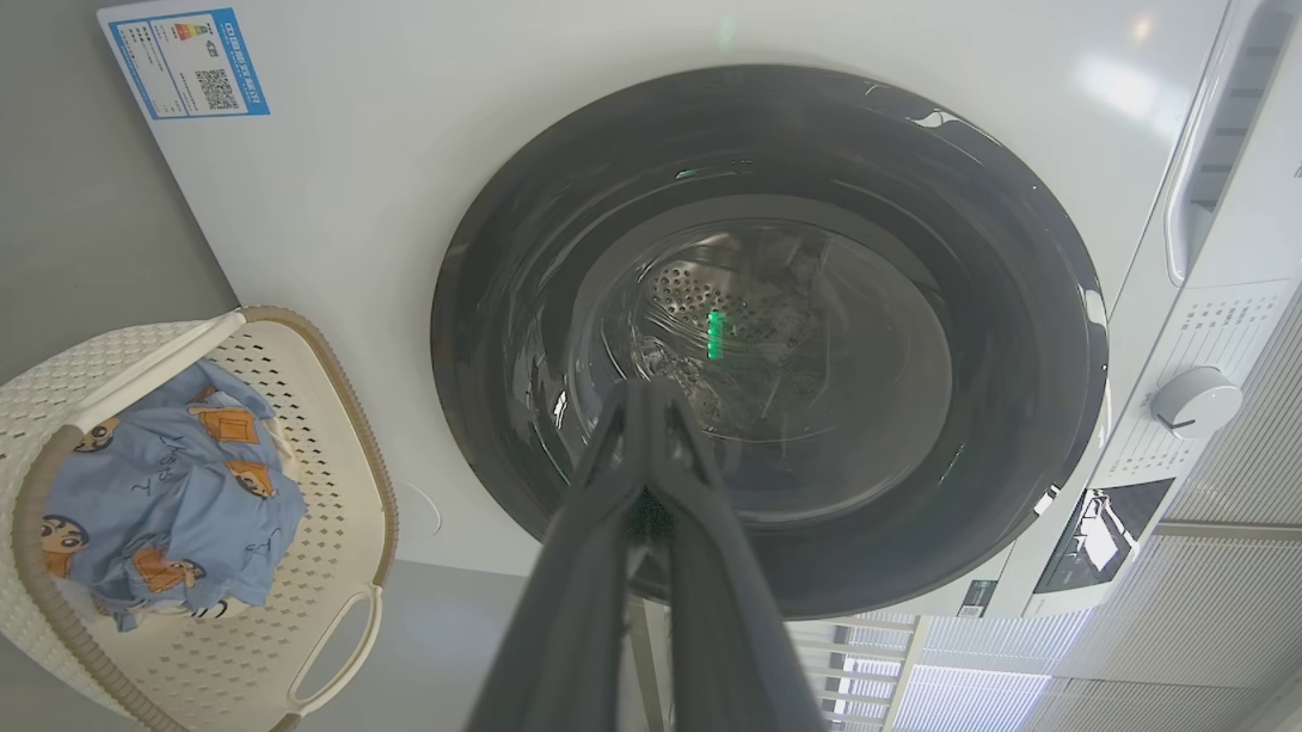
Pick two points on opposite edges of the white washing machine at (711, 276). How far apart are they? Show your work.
Real size ~ 75.5 cm
Edge pixels: (230, 280), (1301, 273)
Size in the image = sqrt((1301 - 230)**2 + (280 - 273)**2) = 1071 px
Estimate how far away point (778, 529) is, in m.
0.50
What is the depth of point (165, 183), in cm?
44.4
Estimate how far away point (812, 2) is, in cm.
30.9
